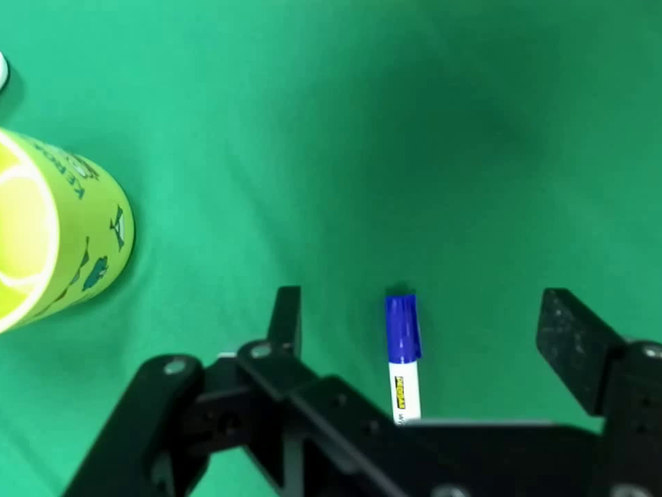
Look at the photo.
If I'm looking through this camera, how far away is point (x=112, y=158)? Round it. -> 27 centimetres
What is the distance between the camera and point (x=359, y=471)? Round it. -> 8 centimetres
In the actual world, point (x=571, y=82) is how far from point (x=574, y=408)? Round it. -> 19 centimetres
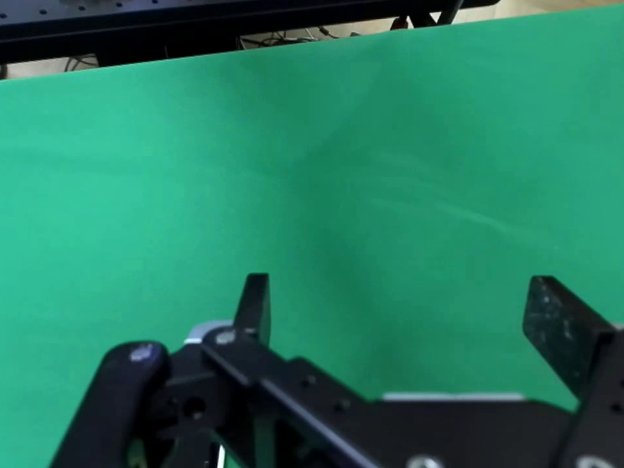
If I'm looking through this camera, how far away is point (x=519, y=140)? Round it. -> 41 centimetres
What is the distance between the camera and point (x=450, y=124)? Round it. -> 40 centimetres
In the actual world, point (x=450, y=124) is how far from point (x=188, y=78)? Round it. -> 22 centimetres
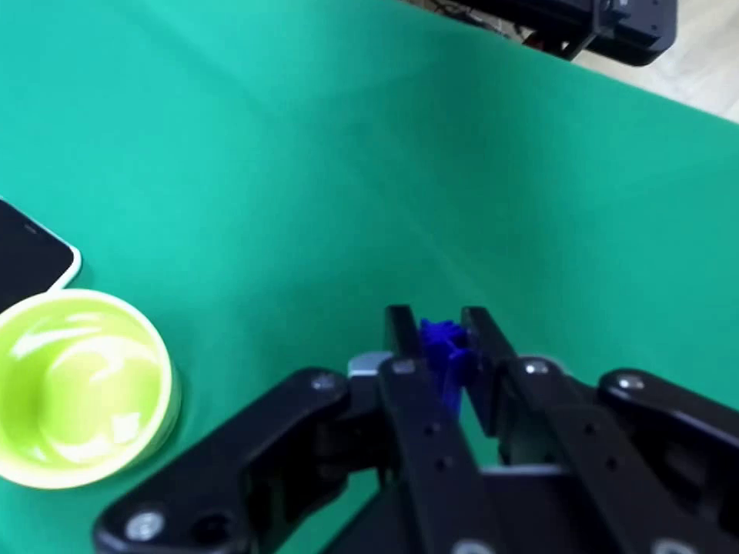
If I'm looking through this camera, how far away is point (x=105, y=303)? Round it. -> 28 centimetres
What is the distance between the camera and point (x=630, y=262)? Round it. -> 45 centimetres
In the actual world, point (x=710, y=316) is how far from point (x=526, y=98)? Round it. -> 22 centimetres
